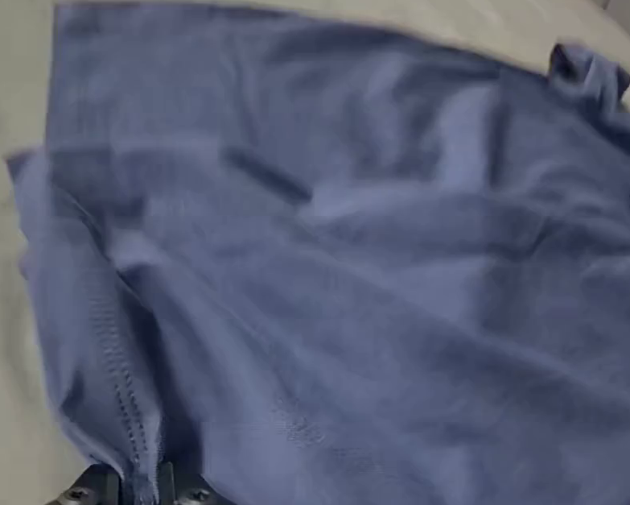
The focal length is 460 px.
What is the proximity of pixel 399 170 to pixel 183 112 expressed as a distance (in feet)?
0.338

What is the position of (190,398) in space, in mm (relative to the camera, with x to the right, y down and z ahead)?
(-33, 41, 121)

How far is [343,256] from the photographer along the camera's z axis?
17.1 centimetres

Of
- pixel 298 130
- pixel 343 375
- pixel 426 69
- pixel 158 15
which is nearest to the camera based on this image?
pixel 343 375

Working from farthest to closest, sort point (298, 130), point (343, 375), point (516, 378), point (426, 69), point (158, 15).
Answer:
point (426, 69), point (158, 15), point (298, 130), point (516, 378), point (343, 375)

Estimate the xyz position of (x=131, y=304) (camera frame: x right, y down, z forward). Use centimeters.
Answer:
(-5.4, 1.6, 12.8)

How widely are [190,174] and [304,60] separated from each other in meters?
0.122

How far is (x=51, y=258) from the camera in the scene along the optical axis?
0.122m

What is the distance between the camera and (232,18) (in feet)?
0.860

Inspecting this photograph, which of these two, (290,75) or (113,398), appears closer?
(113,398)

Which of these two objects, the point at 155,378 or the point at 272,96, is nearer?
the point at 155,378

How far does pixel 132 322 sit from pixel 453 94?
0.802 feet

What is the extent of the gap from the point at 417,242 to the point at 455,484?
93 millimetres

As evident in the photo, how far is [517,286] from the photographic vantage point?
0.198 metres

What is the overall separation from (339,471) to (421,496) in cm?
3.1

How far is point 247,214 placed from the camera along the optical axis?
16.5 centimetres

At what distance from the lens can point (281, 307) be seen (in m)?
0.149

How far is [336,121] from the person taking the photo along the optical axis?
22.3 centimetres

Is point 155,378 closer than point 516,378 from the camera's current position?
Yes

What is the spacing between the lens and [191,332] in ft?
0.435

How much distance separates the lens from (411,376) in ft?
0.498

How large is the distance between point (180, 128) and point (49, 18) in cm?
14.0

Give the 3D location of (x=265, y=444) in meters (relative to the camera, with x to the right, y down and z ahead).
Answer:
(-0.011, 0.053, 0.121)
